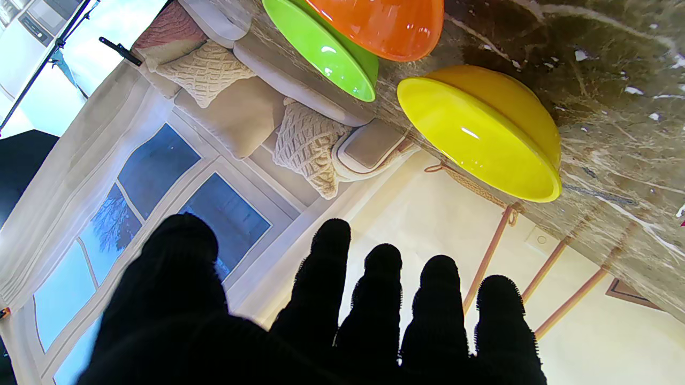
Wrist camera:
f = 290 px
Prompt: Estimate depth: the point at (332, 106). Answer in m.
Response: approximately 0.676 m

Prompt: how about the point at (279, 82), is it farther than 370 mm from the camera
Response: yes

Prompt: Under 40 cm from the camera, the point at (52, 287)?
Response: no

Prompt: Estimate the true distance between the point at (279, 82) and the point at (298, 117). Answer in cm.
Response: approximately 12.3 cm

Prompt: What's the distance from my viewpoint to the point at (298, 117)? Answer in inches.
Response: approximately 28.0 in

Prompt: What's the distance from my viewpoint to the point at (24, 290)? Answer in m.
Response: approximately 0.755 m

